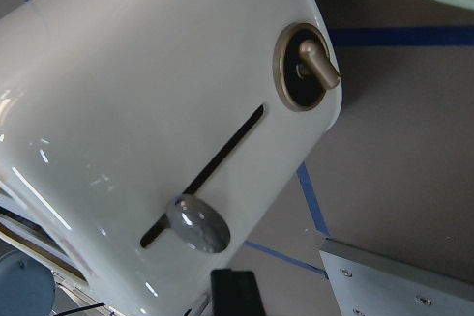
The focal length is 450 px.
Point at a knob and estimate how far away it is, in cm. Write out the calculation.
Location: (312, 68)
Edges: (287, 27), (316, 105)
Size in the image = √((316 − 287)² + (105 − 27)²) = 83 px
Real size ≈ 3.8 cm
Distance = focal length × real size ÷ size in the image = 450 × 3.8 ÷ 83 = 20.6 cm
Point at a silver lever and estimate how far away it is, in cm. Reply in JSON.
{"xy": [197, 224], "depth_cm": 14.0}
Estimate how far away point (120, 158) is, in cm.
14.9
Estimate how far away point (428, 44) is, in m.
0.202
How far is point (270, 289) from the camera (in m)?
0.519
